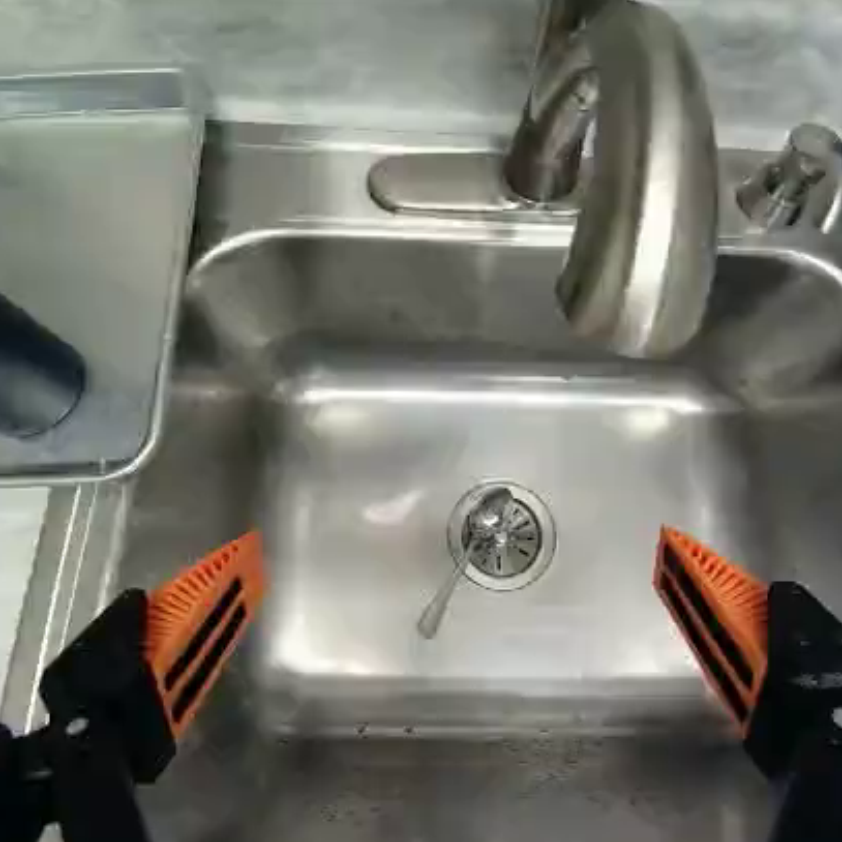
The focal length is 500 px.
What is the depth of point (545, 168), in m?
0.345
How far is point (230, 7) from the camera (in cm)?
33.9
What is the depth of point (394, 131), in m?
0.406
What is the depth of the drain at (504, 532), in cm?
52.4
